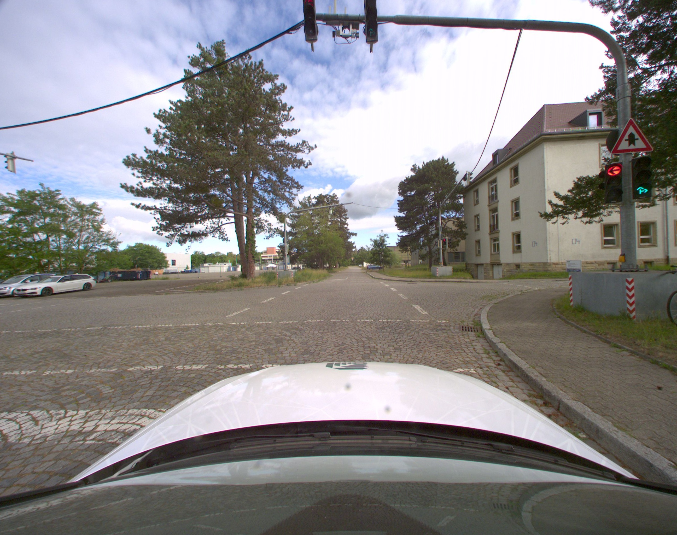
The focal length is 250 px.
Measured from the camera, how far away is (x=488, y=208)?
31948 mm

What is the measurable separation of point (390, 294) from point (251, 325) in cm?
691

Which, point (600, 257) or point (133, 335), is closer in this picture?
point (133, 335)

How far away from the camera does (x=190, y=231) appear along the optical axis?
80.5ft

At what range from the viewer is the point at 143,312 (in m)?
9.59

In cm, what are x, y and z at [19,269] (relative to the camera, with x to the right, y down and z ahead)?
(-3194, 30, 2497)

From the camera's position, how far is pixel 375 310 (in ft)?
26.1

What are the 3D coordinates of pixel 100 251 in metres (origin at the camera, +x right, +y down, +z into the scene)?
(-29.19, -1.71, 30.50)

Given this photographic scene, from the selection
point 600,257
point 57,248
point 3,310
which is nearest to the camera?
point 3,310

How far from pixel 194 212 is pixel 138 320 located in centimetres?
1471

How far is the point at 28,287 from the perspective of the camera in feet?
58.5

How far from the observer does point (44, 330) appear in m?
7.15

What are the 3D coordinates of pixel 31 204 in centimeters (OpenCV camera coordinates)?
(-3109, -606, 2528)

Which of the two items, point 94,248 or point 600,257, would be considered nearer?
point 600,257

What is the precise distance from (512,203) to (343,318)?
28.4m

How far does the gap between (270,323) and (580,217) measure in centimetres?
1401

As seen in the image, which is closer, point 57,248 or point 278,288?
point 278,288

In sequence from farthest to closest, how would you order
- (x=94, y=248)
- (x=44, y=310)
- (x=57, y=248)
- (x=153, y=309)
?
(x=94, y=248), (x=57, y=248), (x=44, y=310), (x=153, y=309)

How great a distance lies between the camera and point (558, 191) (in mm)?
11033

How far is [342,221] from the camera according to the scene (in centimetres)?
6554

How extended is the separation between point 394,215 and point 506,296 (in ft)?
108

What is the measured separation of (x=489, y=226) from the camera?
3198cm

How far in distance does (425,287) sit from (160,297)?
15149mm
